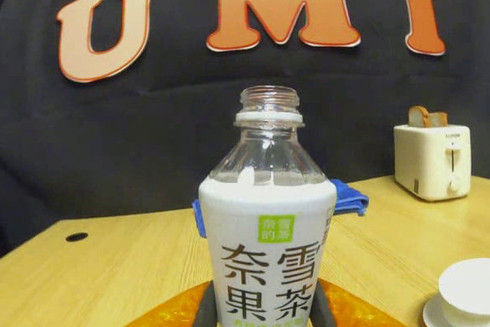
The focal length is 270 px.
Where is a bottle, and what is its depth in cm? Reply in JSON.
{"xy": [267, 193], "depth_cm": 9.0}
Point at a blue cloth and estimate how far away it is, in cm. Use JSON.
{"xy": [352, 201], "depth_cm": 49.9}
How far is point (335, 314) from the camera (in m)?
0.099
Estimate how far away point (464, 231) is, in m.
0.332
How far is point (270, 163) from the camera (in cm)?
10.0
